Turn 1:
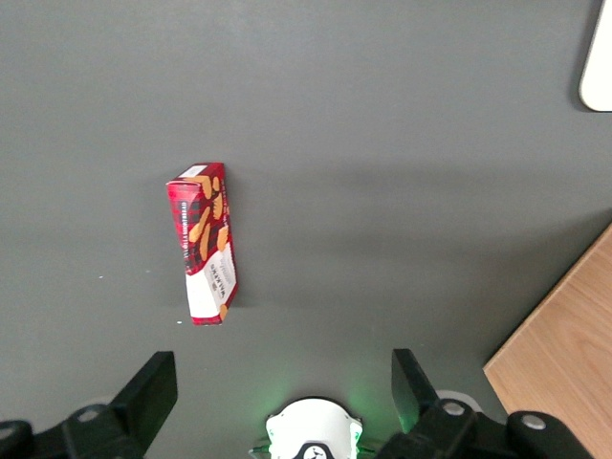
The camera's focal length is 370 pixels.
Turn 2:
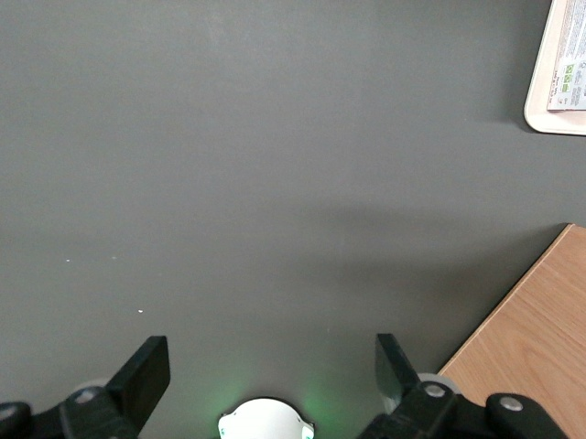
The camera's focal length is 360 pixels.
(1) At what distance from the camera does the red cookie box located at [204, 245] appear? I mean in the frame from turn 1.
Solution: ~19.9 inches.
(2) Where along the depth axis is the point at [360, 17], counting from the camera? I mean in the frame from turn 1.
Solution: ~18.0 inches.
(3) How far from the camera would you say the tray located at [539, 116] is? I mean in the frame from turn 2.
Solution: ~19.7 inches.
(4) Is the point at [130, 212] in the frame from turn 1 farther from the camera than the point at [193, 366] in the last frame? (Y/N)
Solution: N.
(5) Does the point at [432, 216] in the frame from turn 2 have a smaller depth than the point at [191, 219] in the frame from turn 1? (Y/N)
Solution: N.
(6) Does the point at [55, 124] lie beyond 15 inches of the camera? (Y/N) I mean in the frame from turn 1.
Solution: Y.
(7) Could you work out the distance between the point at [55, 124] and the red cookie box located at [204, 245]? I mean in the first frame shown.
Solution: ~10.8 inches.
